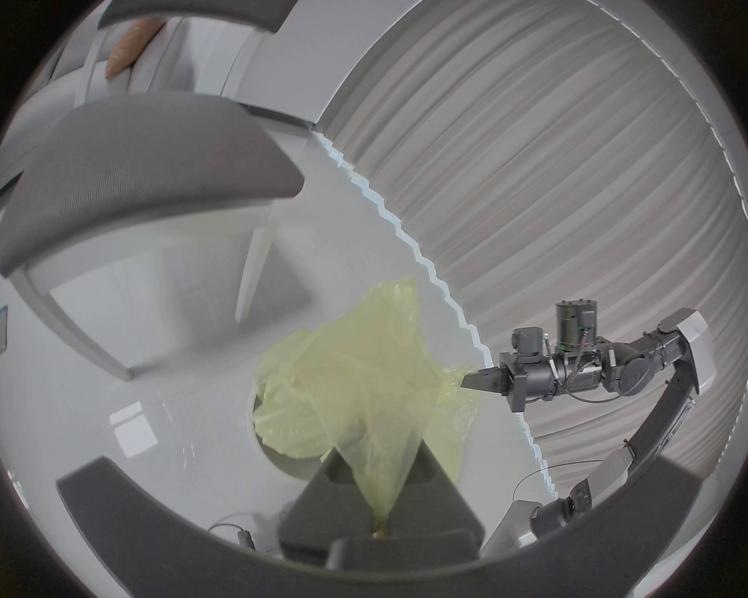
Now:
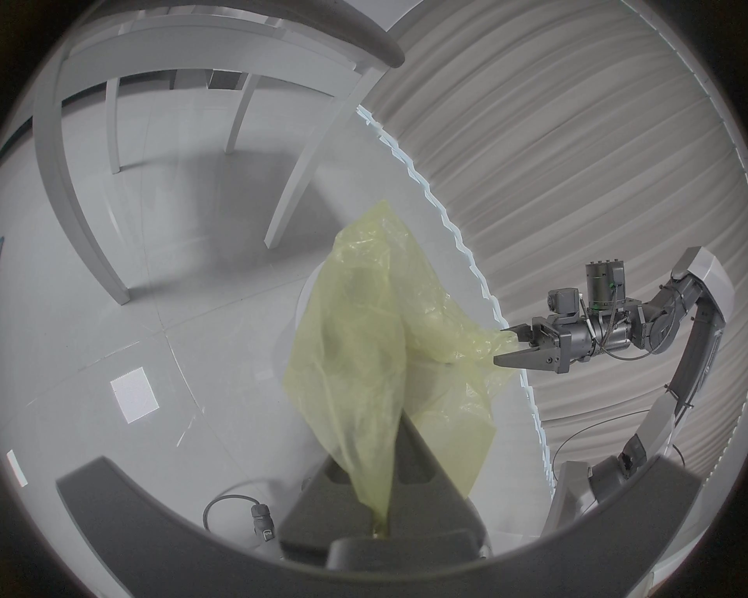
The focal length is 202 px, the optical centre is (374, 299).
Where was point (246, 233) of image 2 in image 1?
[219, 311]
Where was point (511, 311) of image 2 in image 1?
[488, 339]
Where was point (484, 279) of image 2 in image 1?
[460, 309]
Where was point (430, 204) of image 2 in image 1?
[402, 241]
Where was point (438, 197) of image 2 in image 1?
[410, 233]
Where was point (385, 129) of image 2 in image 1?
[356, 170]
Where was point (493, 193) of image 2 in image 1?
[461, 225]
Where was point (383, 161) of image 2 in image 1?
[353, 205]
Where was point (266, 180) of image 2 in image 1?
[234, 253]
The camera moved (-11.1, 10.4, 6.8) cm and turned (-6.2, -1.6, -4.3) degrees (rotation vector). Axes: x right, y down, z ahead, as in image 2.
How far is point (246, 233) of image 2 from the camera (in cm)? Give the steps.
Same point in image 1: (219, 311)
Lens distortion: too large to triangulate
Depth by eye ≈ 41.1 cm
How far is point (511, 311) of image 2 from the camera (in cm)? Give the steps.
Same point in image 1: (488, 339)
Lens distortion: too large to triangulate
Depth by eye ≈ 123.4 cm
